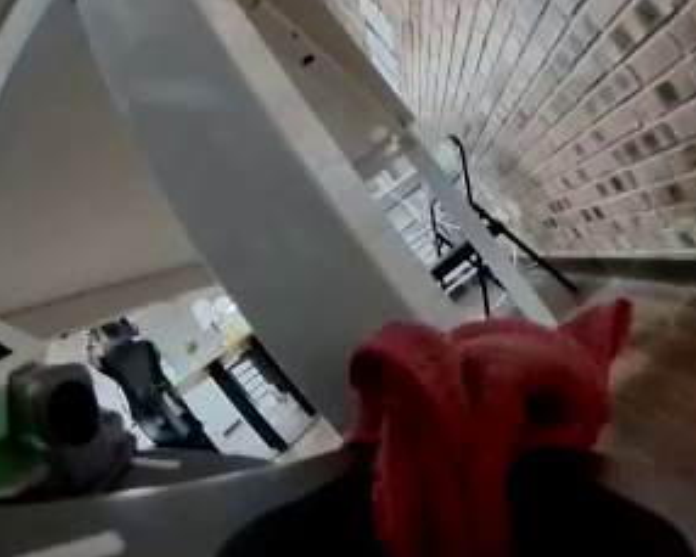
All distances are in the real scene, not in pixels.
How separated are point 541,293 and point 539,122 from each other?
2.826 ft

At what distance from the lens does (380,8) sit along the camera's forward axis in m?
1.382

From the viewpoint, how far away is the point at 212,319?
269.7 cm

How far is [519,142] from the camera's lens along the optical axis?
3.485ft

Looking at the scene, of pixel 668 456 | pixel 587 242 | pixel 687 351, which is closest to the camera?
pixel 668 456

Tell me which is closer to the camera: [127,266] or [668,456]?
[668,456]

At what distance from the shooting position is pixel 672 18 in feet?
0.998

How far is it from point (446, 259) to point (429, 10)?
2.760ft

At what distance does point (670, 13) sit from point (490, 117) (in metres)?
0.871

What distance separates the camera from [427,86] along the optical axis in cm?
155.7

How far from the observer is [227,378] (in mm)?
2740

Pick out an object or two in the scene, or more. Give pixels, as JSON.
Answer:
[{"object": "red cloth", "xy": [475, 424]}]

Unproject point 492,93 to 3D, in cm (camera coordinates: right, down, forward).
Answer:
(43.1, -59.4, 101.3)

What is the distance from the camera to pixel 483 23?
0.788 meters

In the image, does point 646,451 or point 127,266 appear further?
point 127,266

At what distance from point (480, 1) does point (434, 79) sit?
0.692 m

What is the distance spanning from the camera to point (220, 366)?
9.005 ft

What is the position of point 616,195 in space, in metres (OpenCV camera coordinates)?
(0.657, -0.209, 0.729)
